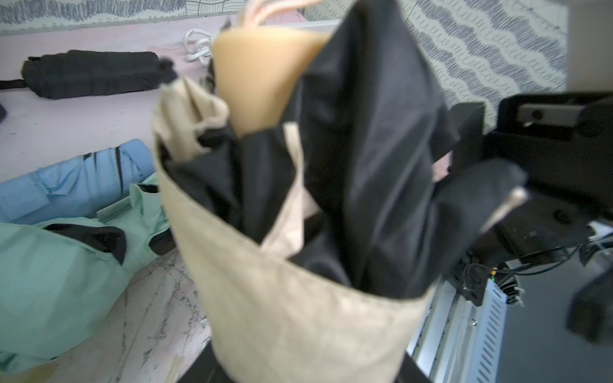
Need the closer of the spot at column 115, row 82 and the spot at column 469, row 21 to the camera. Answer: the spot at column 115, row 82
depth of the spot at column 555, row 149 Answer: 4.8 inches
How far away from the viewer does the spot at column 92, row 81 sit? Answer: 11.3 inches
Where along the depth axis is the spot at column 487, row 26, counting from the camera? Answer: 18.8 inches
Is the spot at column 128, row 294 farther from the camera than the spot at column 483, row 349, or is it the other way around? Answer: the spot at column 483, row 349
